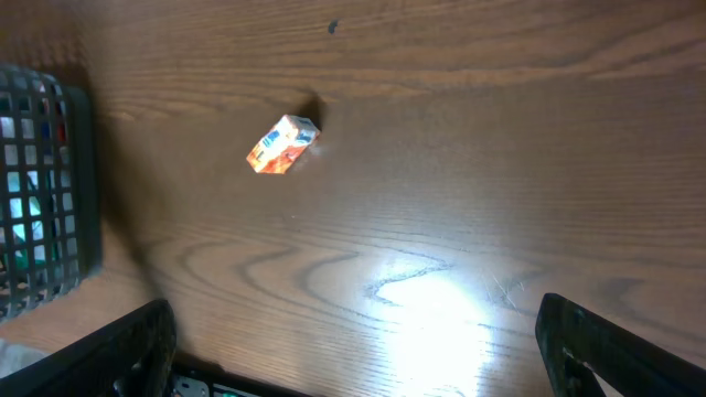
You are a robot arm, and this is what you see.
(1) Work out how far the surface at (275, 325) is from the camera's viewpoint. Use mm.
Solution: 487 mm, roughly.
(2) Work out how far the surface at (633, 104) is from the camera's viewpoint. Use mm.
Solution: 308 mm, roughly.
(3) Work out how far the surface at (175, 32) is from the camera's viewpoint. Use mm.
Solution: 497 mm, roughly.
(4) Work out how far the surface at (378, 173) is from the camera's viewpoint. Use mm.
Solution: 406 mm, roughly.
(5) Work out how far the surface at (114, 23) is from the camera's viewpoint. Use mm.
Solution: 542 mm, roughly.
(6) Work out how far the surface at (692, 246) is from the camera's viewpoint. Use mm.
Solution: 304 mm, roughly.
